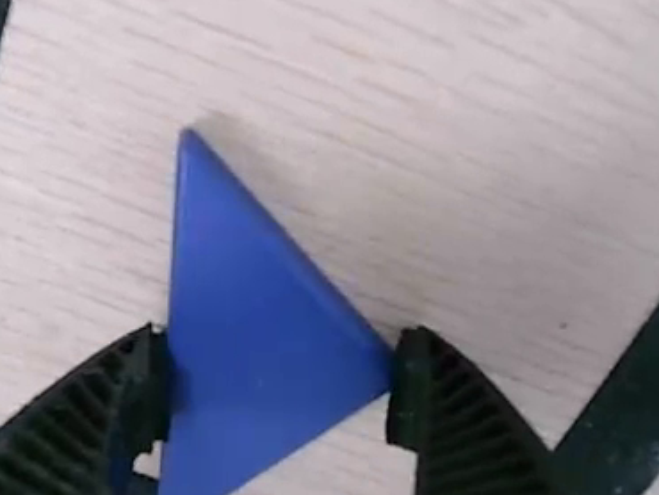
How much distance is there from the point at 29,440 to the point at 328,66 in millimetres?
60

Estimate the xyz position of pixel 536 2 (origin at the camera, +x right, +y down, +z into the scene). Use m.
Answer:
(0.025, -0.030, 0.102)

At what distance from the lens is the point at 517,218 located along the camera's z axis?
11.5 cm

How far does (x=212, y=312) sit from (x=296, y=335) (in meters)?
0.012

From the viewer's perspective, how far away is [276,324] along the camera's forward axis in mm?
113

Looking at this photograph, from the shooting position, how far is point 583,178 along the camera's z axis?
11.3cm

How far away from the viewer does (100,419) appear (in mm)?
104

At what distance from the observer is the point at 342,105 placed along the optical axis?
10.6 centimetres

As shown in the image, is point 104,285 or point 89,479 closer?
point 89,479

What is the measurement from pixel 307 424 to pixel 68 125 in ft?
0.181

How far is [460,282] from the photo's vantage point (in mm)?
119

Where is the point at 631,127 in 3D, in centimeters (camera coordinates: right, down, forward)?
(3.9, -1.6, 11.0)

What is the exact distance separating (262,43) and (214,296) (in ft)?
0.114

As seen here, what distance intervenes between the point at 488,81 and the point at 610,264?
1.30 inches

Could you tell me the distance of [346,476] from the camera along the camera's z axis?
5.29 inches

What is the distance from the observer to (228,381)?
0.384ft

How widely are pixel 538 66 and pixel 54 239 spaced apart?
6.9 centimetres

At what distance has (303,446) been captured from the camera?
131 mm

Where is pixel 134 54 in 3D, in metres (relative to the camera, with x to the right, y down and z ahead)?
(-0.025, -0.025, 0.101)

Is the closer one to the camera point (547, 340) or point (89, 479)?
point (89, 479)
